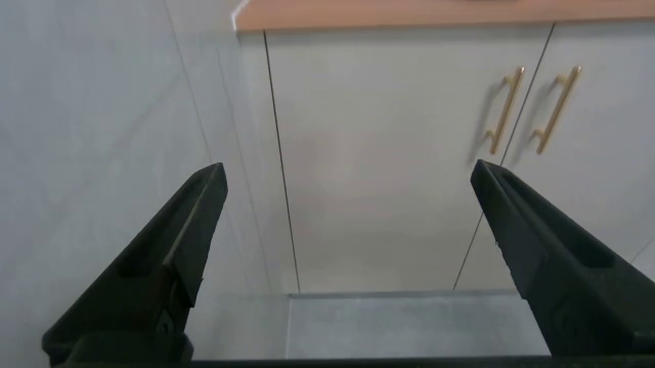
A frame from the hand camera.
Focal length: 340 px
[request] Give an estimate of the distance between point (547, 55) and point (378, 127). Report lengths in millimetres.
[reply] Somewhere around 244 millimetres.
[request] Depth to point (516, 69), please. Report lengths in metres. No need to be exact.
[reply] Approximately 0.46 metres.
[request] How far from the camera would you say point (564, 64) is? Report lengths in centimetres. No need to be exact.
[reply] Somewhere near 46 centimetres.
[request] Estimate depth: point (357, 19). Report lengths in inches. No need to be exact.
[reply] Estimated at 16 inches.
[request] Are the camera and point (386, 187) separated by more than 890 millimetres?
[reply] no
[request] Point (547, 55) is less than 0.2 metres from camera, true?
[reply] no
